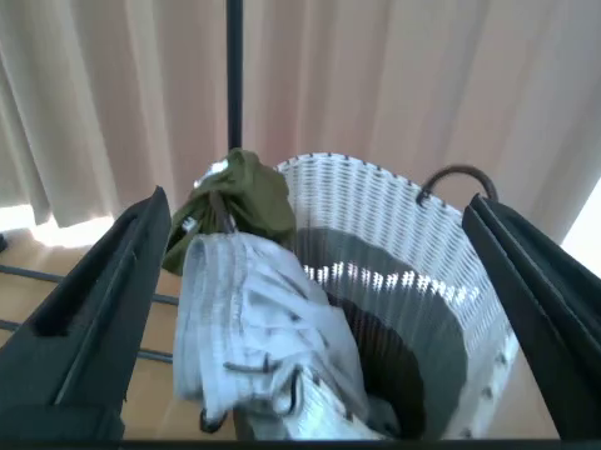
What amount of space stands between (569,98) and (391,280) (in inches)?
18.97

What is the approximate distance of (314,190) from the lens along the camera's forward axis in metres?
0.710

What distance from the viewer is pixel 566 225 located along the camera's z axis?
2.789 feet

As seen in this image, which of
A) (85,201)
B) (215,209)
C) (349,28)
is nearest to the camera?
(215,209)

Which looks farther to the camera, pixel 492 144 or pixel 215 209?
pixel 492 144

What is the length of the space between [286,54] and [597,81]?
0.560 metres

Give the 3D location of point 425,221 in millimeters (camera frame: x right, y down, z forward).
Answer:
(168, -4, 556)

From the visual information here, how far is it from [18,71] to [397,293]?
86.6 cm

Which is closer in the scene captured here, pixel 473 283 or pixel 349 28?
pixel 473 283

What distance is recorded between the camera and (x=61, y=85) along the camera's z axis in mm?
841

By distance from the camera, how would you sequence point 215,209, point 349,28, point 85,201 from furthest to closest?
point 85,201, point 349,28, point 215,209

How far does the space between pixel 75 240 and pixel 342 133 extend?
722 mm

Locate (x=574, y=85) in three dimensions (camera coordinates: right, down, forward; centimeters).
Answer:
(48.7, -24.9, 73.2)

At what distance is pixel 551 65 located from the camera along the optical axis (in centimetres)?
72.6

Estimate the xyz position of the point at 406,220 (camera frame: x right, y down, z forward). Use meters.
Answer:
(0.151, -0.006, 0.588)

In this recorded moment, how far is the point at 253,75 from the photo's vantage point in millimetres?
824

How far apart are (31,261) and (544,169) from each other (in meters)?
1.163

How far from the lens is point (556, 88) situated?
2.439 feet

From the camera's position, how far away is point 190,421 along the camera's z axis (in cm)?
70.5

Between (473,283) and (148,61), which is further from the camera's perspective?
(148,61)

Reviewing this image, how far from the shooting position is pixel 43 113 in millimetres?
884

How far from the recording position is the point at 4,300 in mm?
871

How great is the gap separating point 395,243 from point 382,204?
0.201 ft
